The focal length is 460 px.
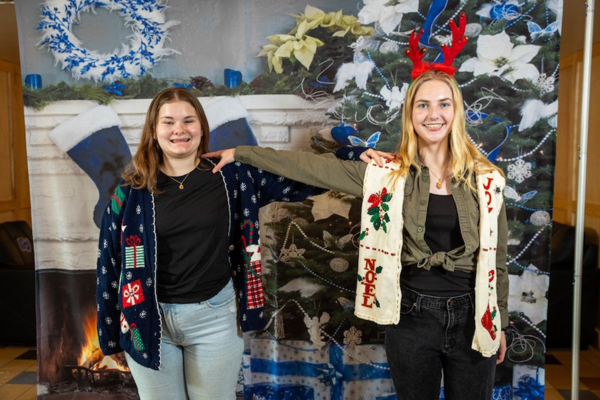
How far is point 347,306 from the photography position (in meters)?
2.49

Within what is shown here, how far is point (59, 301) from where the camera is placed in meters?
2.70

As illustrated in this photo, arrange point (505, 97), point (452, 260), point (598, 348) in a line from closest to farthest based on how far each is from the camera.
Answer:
point (452, 260) < point (505, 97) < point (598, 348)

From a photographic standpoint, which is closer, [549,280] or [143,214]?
[143,214]

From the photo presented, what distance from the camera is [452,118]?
152 centimetres

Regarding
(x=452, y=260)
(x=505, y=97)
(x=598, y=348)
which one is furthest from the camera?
(x=598, y=348)

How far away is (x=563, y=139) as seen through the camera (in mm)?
2377

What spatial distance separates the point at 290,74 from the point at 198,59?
51 cm

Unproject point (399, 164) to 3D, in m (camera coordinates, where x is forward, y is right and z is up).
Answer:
(1.59, 0.35, 0.12)

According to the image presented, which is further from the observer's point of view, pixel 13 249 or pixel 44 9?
pixel 13 249

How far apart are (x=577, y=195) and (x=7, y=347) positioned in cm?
382

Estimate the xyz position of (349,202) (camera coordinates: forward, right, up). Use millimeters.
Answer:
(2451, 266, -14)

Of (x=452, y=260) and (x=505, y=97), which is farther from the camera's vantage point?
(x=505, y=97)

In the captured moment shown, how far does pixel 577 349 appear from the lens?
2389 mm

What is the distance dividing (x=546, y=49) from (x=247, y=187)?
1689mm

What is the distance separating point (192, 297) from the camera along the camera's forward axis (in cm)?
158

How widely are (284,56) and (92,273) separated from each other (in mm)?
1670

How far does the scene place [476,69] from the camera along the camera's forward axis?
2.32 metres

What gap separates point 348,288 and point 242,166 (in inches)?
42.1

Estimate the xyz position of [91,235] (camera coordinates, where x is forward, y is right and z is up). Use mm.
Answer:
(2670, -1220, -207)

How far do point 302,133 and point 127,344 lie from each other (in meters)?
1.35

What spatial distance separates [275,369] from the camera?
2572 mm

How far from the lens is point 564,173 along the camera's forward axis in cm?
239
